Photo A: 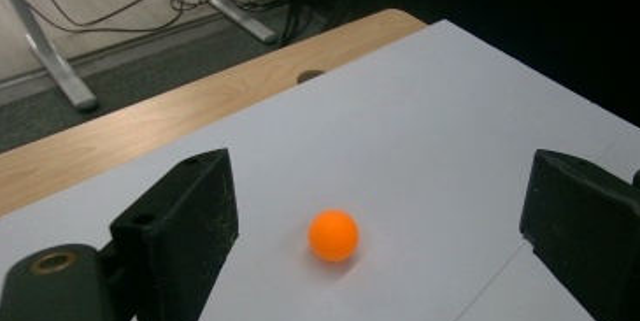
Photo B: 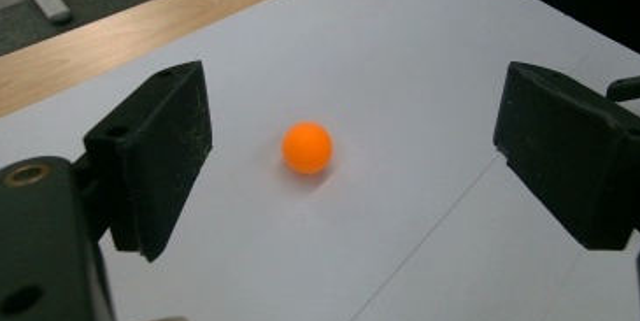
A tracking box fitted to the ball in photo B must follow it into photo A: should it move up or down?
down
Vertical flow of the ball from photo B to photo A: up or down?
down
